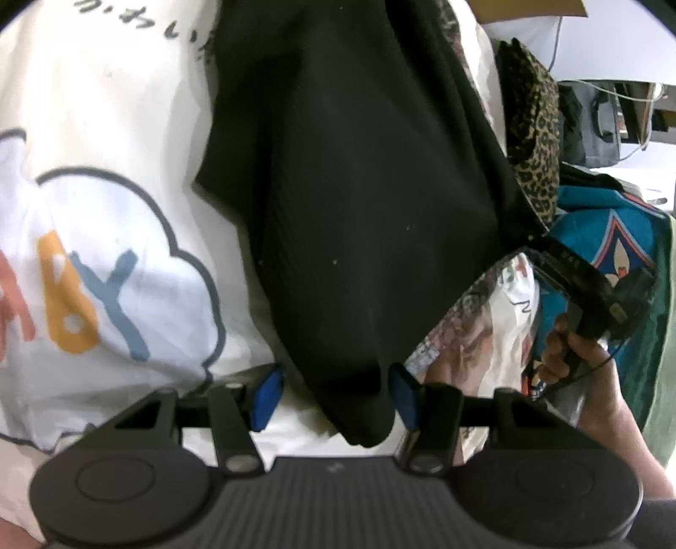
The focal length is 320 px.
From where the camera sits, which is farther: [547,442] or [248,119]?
[248,119]

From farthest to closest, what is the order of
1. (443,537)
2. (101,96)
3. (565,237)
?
(565,237)
(101,96)
(443,537)

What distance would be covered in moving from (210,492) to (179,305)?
92mm

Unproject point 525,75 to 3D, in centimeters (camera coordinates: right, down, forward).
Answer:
(28.1, -32.7, 31.1)

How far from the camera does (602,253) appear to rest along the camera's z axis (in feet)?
1.30

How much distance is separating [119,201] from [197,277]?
0.161 ft

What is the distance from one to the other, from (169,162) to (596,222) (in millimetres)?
615

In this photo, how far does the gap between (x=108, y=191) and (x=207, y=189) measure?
44 millimetres

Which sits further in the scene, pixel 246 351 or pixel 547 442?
pixel 246 351

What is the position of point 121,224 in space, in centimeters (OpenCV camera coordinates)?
(-8.6, -2.9, 10.3)

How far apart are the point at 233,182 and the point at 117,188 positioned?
2.01 inches

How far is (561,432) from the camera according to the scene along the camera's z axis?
6.1 centimetres

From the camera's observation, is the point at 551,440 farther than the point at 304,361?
No

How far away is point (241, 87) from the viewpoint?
0.371ft

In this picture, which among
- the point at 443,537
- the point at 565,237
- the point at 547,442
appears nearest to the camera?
the point at 443,537

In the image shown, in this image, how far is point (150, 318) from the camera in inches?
4.52

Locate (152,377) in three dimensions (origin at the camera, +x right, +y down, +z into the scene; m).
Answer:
(-0.080, 0.035, 0.117)

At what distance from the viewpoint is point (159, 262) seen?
4.57 inches

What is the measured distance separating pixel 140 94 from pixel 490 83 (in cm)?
43.0

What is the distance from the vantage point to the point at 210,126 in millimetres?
123

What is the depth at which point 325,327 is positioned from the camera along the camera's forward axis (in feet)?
0.45

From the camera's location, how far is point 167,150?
0.11 meters

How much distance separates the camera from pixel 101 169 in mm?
93
